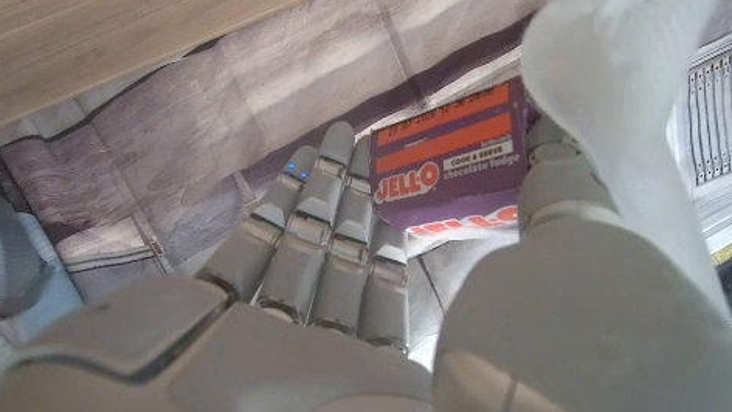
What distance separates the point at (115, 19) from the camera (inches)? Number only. 15.1
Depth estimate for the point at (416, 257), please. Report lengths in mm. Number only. 554
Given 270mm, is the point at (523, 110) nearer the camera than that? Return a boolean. True
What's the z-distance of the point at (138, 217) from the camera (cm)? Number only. 55.3
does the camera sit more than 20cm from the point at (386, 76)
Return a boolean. True
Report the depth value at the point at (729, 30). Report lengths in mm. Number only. 578
